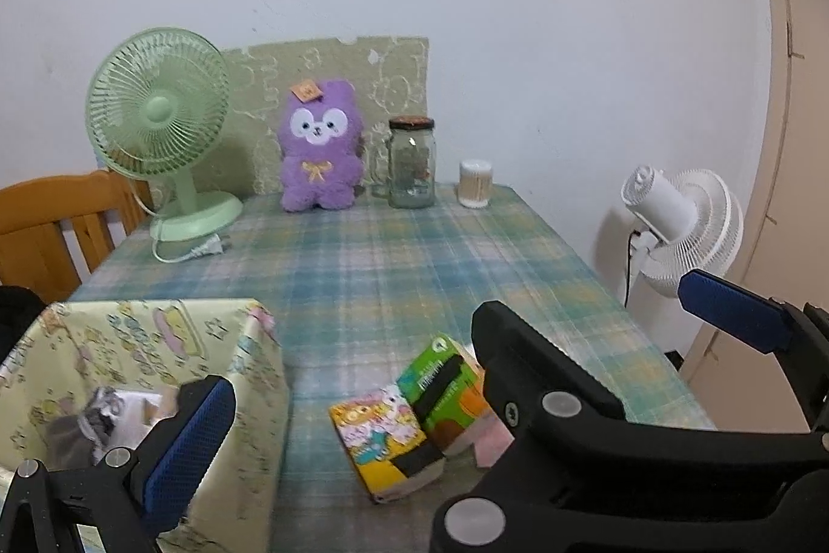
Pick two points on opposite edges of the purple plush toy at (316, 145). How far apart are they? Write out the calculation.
Real size ≈ 12.4 cm
Edges: (281, 147), (358, 143)
Size in the image = √((358 - 281)² + (147 - 143)²) = 77 px
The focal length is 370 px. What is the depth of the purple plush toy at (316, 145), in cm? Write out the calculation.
Depth = focal length × real size / size in the image = 370 × 12.4 / 77 = 59.6 cm
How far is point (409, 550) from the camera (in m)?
0.172
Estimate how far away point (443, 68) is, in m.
0.585
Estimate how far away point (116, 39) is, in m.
0.463
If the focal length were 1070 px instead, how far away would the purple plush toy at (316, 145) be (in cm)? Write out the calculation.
Depth = focal length × real size / size in the image = 1070 × 12.4 / 77 = 172.3 cm
